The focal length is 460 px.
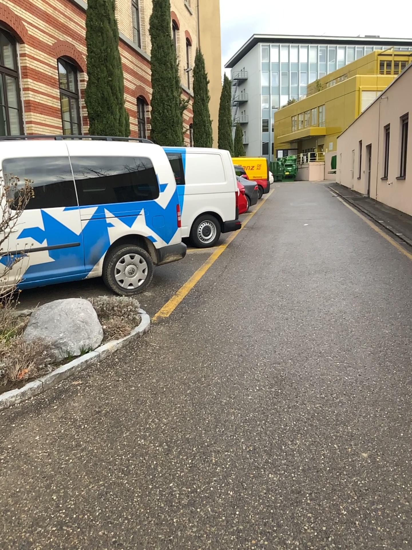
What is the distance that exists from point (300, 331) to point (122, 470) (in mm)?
2369

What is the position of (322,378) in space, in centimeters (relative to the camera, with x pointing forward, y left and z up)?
(337, -86, -80)

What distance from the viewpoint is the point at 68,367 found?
11.5 ft

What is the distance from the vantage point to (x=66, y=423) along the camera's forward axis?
9.25ft

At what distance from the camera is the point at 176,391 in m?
3.21

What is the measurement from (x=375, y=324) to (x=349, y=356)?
2.81ft

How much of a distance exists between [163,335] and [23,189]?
5.72 feet

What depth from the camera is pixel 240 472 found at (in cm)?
235

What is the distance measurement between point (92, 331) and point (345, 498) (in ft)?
7.56

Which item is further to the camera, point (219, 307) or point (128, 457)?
point (219, 307)

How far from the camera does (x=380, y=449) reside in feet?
8.27

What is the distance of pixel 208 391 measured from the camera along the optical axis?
3207 millimetres

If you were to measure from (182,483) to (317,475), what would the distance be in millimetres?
688

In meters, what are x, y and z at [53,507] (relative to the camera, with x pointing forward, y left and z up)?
(2.12, 0.70, -1.11)

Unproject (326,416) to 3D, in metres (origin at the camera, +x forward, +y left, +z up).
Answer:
(2.85, -0.76, -0.92)

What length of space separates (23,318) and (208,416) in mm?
1812

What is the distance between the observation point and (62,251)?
4.98 m

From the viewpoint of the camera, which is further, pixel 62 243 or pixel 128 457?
pixel 62 243

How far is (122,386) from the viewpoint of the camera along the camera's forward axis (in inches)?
129

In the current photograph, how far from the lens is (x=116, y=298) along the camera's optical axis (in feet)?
15.4
